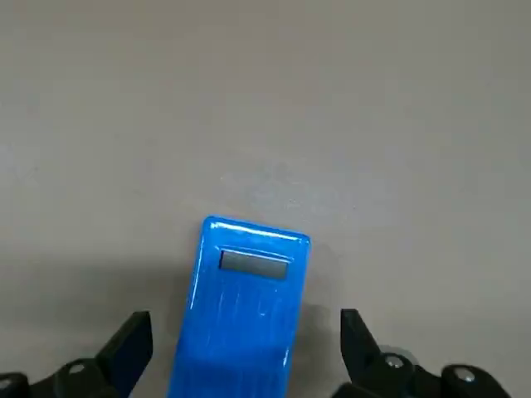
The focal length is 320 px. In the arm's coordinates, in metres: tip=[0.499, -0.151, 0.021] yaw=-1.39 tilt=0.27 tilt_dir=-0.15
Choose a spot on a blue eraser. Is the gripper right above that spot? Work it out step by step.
Blue eraser: at (235, 346)
Going straight down, the gripper lands at: (248, 312)
Offset right in the image ≈ -0.006 m
Offset up in the image ≈ -0.011 m
Image right, in the arm's axes = (cos(yaw), sin(yaw)) = (cos(-1.39), sin(-1.39)) = (0.180, -0.984)
Image up, in the arm's axes = (-sin(yaw), cos(yaw)) = (0.984, 0.180)
Move = offset right * image right + offset up * image up = -0.006 * (0.180, -0.984) + (-0.011) * (0.984, 0.180) = (-0.012, 0.004) m
Goal = tip + move = (0.499, -0.151) + (-0.012, 0.004) = (0.487, -0.147) m
Length of the move = sqrt((-0.012)^2 + 0.004^2) = 0.013 m
Lined up (within 0.02 m)? 0.013 < 0.02, so yes
